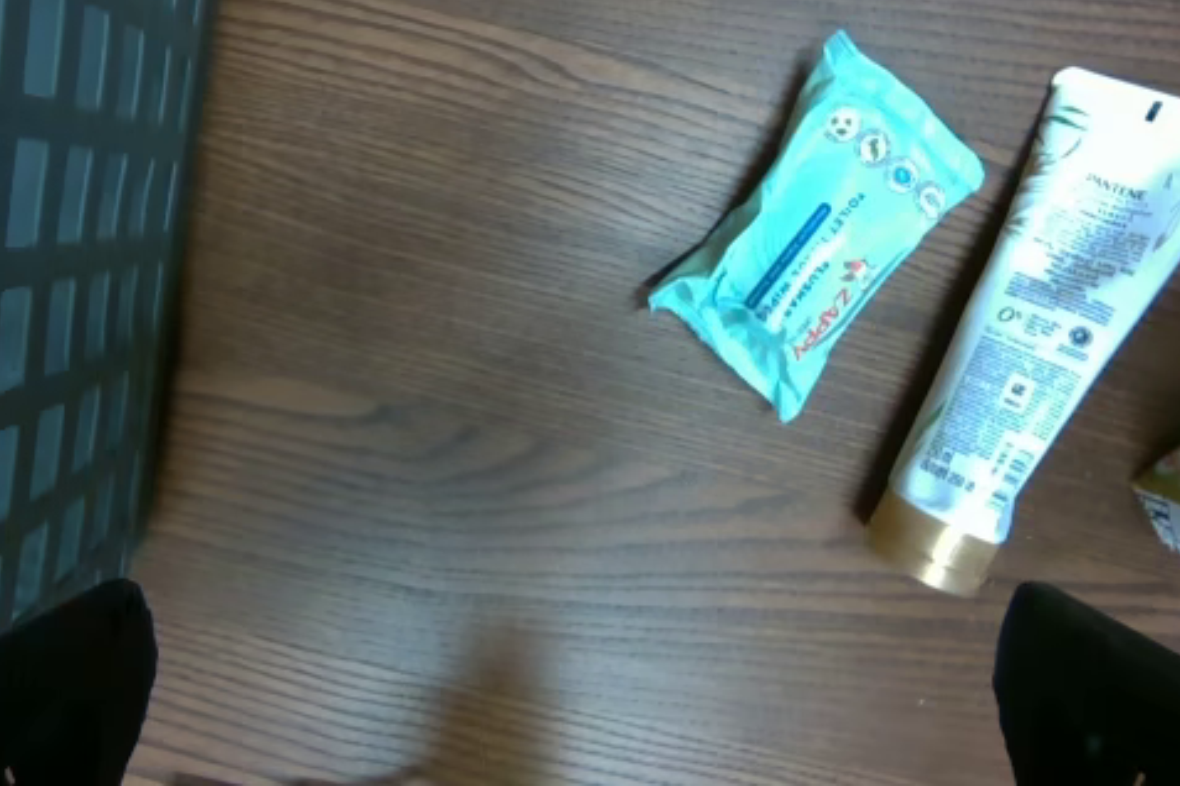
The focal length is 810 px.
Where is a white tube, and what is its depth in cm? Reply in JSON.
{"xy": [1144, 156], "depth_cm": 30.8}
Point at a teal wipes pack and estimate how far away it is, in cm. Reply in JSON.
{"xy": [874, 169], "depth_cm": 30.4}
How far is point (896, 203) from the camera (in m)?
0.306
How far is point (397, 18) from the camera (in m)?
0.325
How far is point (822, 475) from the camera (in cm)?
35.4
